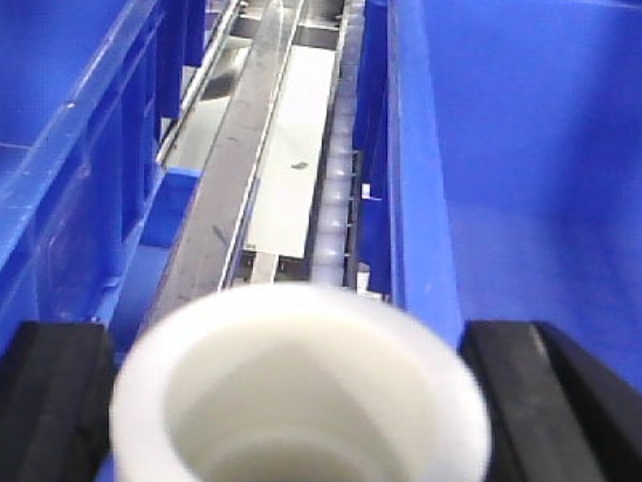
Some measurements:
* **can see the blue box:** Yes
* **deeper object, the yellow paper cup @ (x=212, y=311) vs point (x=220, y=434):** Not in view
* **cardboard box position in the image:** Not visible
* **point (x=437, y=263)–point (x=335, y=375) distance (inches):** 6.1
